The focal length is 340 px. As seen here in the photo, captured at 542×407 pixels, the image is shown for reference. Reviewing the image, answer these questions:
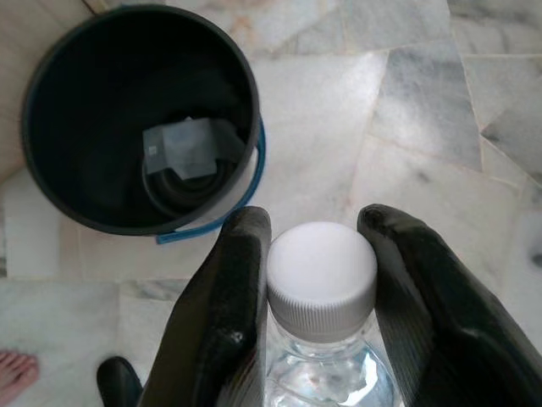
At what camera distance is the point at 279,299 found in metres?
0.078

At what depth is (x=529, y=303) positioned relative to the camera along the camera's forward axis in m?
0.644

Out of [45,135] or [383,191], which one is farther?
[383,191]

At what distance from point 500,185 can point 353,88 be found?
1.147ft

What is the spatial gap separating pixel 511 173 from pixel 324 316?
762 millimetres

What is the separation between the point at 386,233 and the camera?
7.9cm

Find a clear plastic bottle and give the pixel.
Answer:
(323,338)

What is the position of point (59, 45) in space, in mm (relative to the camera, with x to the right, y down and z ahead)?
(-259, -190, 419)

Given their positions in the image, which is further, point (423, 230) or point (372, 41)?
point (372, 41)

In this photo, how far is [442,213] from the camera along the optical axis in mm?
668

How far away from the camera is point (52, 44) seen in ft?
1.470

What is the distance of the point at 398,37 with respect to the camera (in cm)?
71.1

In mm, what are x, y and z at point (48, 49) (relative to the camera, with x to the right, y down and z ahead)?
(-293, -199, 450)

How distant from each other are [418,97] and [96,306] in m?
0.766

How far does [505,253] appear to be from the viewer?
2.153 feet

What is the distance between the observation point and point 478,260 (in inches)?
25.79

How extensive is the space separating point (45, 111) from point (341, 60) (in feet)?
1.788
